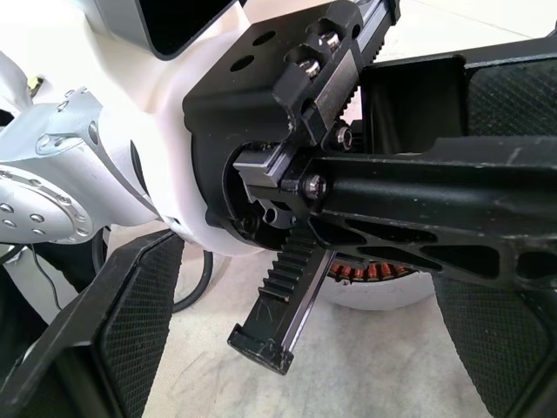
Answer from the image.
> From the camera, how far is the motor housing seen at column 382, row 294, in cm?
I'd estimate 14.9cm.
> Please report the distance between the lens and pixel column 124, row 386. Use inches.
Roughly 2.5in from the viewpoint.
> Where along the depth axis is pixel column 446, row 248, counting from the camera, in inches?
2.4in from the camera.
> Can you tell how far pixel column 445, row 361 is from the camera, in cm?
It's 14.6cm away.
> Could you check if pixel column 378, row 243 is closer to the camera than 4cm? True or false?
false
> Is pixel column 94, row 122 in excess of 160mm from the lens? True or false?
false
